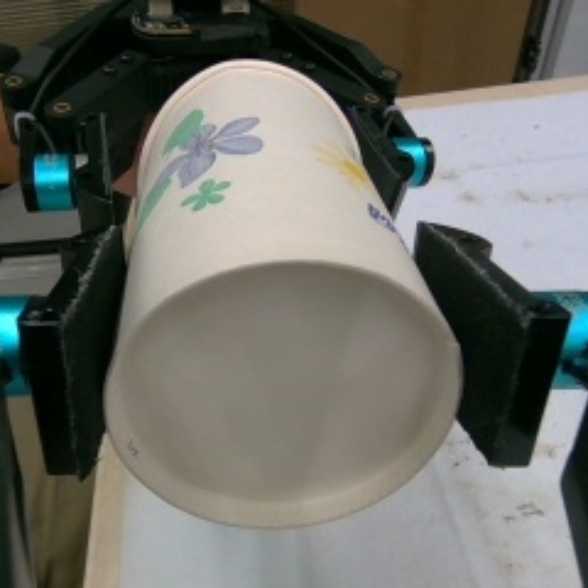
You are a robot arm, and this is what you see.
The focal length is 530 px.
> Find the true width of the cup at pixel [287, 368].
4.8 centimetres
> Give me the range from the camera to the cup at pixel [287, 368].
Maybe 7.7 centimetres.
